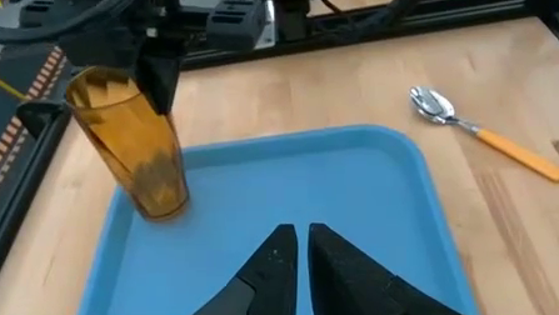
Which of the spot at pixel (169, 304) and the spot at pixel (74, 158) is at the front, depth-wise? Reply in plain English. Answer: The nearer one is the spot at pixel (169, 304).
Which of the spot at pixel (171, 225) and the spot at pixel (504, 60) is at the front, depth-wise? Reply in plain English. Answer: The nearer one is the spot at pixel (171, 225).
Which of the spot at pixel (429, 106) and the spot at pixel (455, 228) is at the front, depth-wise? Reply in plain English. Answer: The nearer one is the spot at pixel (455, 228).
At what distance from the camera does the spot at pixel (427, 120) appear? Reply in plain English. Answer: About 51.6 centimeters.
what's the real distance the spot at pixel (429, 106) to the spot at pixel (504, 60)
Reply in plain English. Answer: About 15.0 centimeters.
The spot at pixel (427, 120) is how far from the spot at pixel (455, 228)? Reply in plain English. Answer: About 16.1 centimeters apart.
